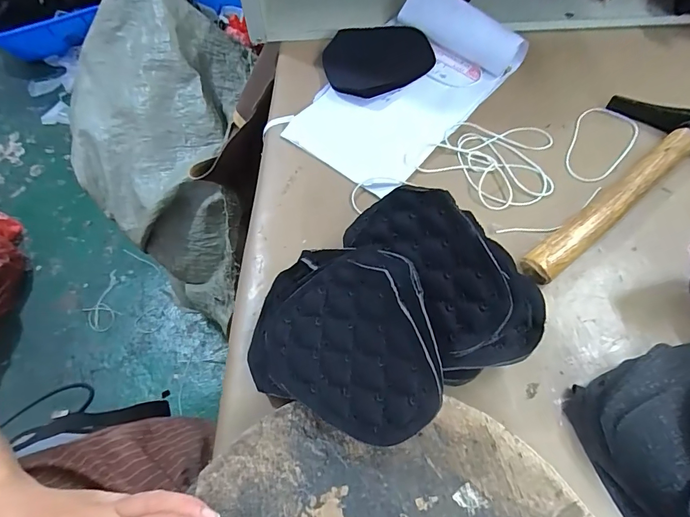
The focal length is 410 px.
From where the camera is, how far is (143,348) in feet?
3.29

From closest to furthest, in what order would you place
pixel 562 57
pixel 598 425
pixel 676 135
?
1. pixel 598 425
2. pixel 676 135
3. pixel 562 57

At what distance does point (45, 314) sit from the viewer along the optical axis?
1032 mm

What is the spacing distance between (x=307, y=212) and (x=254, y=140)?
26.3 cm

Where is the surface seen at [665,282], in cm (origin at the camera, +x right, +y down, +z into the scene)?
(24.1, 1.8, 30.9)

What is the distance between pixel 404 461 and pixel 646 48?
49.0 centimetres

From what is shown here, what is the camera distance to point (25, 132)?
1.26 metres

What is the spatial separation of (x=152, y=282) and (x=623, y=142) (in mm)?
1060

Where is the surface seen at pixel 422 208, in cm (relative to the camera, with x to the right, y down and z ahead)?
(4.8, -3.1, 25.5)

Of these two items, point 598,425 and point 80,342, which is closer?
point 598,425

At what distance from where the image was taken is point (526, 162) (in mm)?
369

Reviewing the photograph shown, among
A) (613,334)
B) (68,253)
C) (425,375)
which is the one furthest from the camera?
(68,253)

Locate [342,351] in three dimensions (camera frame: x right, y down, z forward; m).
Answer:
(-0.001, 0.055, 0.241)

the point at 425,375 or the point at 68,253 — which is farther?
the point at 68,253

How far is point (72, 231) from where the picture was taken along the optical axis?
3.693 ft

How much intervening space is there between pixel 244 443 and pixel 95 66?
0.82m

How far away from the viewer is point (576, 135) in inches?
14.90

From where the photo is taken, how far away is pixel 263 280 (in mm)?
333

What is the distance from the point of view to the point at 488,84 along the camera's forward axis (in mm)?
405

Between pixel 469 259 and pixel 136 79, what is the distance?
2.436 feet

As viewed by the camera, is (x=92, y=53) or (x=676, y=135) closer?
(x=676, y=135)

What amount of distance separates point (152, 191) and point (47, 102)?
2.978 feet

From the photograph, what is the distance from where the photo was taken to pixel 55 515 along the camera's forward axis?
0.22m
